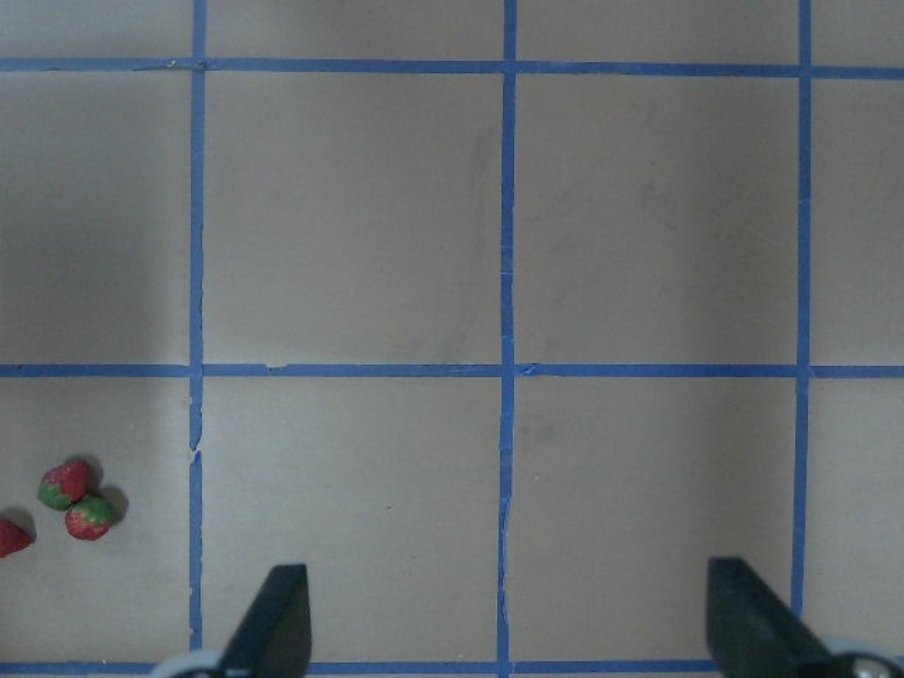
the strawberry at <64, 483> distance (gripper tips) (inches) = 17.5
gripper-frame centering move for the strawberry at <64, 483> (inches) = 12.0 to the left, then 3.2 down
